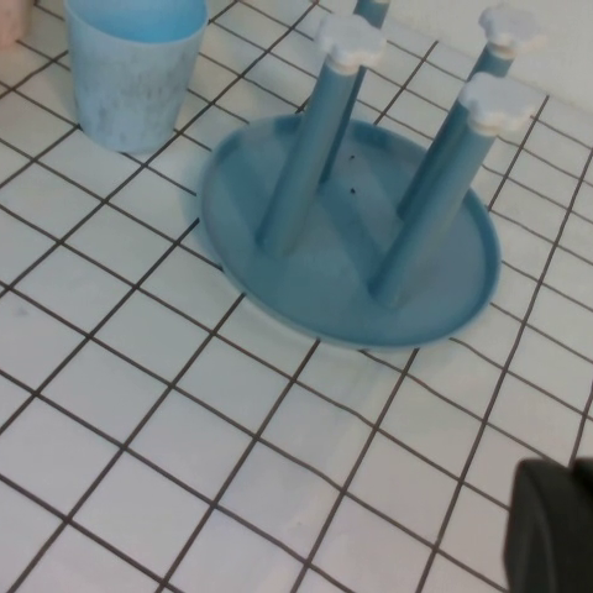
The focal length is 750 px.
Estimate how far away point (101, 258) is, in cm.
39.7
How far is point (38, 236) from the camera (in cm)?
39.7
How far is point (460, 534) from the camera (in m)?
0.348
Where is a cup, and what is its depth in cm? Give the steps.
Location: (135, 48)
Endpoints: (74, 76), (189, 76)
Size in pixels = 189 − 74 = 115 px
Physical size ≈ 6.2 cm
Depth = focal length × physical size ÷ size in pixels = 750 × 6.2 ÷ 115 = 40.4 cm
